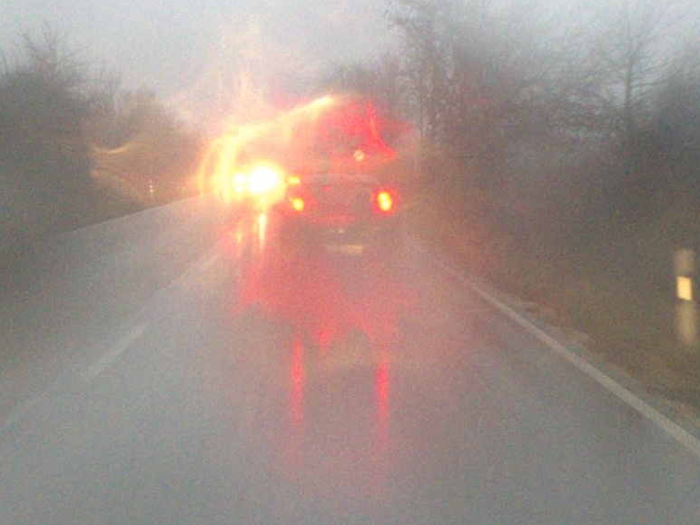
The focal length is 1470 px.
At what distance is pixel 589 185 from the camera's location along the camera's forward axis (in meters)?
30.7

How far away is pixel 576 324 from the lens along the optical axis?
14571mm

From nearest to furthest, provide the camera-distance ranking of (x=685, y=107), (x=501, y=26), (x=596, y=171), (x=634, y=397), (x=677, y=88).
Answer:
(x=634, y=397), (x=685, y=107), (x=677, y=88), (x=596, y=171), (x=501, y=26)

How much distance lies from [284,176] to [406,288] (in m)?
31.3

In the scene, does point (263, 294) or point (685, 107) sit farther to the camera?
point (685, 107)

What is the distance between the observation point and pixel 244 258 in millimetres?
18691

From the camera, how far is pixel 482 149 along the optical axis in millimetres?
47561

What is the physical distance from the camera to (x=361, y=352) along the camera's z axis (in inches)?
739

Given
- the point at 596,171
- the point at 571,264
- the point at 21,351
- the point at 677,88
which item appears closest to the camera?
the point at 21,351

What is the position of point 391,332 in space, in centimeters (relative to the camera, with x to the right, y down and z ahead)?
(53, 84, 1868)

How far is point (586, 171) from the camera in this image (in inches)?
1216

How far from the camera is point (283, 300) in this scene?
61.1 feet

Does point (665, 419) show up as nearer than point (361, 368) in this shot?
Yes

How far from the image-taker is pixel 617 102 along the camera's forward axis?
1337 inches

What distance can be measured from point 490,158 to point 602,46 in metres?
14.2

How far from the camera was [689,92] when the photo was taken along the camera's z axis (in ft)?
84.1

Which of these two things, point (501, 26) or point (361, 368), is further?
point (501, 26)

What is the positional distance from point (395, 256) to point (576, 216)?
1310 cm

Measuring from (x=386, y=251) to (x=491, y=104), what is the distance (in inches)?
1092

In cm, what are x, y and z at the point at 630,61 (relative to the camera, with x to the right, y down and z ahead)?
(650, -444, 3377)

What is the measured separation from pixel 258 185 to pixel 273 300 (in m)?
31.3

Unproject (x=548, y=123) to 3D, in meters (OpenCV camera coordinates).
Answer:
(5.98, -3.97, 44.05)

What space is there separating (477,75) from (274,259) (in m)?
29.7
